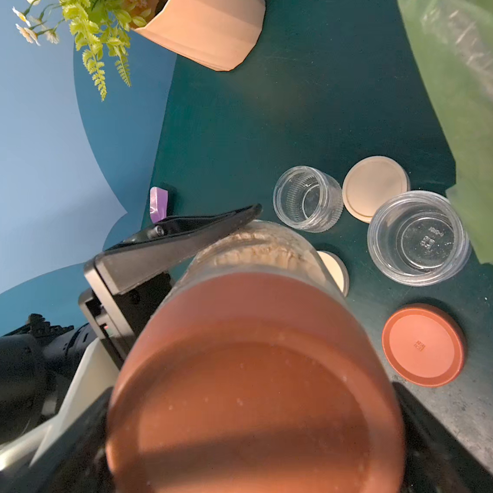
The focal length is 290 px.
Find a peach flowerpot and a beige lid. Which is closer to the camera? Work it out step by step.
Peach flowerpot: pixel (209, 27), depth ≈ 46.0 cm
Beige lid: pixel (377, 181), depth ≈ 37.1 cm
Compare the depths: 37.1 < 46.0
Closer to the camera: beige lid
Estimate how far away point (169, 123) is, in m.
0.687
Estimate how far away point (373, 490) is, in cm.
6.7
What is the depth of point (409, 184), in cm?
35.7
